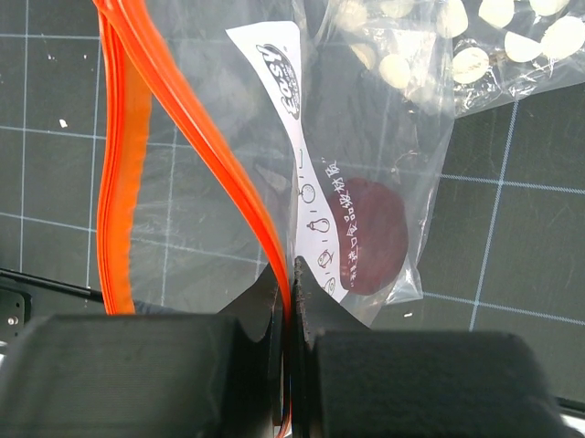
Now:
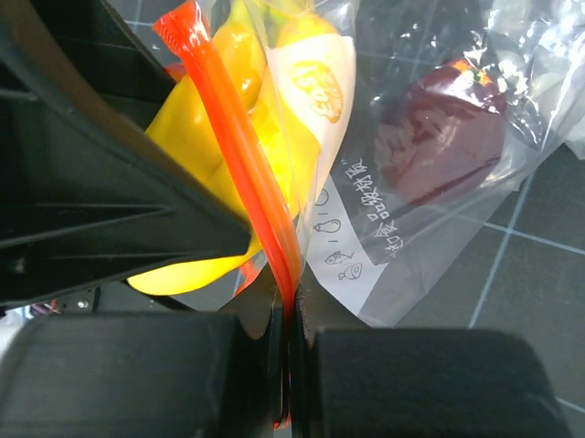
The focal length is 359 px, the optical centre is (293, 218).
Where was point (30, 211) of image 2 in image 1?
out of view
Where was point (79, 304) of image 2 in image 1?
[10, 321]
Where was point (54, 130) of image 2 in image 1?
out of view
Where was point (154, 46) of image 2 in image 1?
[49, 57]
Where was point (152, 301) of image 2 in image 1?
[86, 301]
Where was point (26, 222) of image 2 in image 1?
out of view
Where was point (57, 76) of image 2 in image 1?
out of view
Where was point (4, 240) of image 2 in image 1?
out of view
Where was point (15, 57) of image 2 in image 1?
out of view
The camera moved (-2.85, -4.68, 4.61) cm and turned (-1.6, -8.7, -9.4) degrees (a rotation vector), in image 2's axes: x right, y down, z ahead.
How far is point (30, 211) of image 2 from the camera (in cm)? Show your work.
Match in image 1: out of view, so can't triangulate
Depth by eye ≈ 9.7 cm
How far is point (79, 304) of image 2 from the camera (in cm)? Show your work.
Match in image 1: (10, 321)
Lens distortion: small
With the camera's turn undone = (10, 321) rotated by (1.6, 8.7, 9.4) degrees = (80, 262)
Shift in y = 262 - 304 = -42 px
Pixels from centre = 262 - 218 = 44 px
Depth = (focal length × move down - pixels from centre × move ahead) / shift = (359 × (-4.68) - 44 × 4.61) / (-42) = (-1680.12 - 202.84) / (-42) = -1882.96 / (-42) = 44.8 cm
